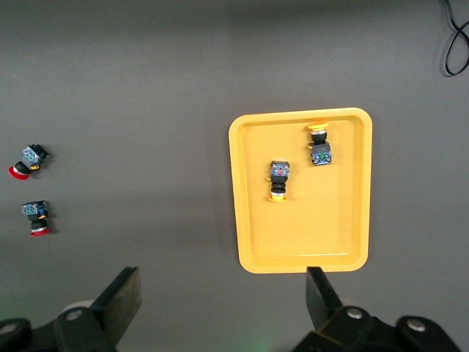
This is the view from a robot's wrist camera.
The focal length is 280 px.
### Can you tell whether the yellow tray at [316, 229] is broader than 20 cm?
yes

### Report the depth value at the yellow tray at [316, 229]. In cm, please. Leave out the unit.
60.3

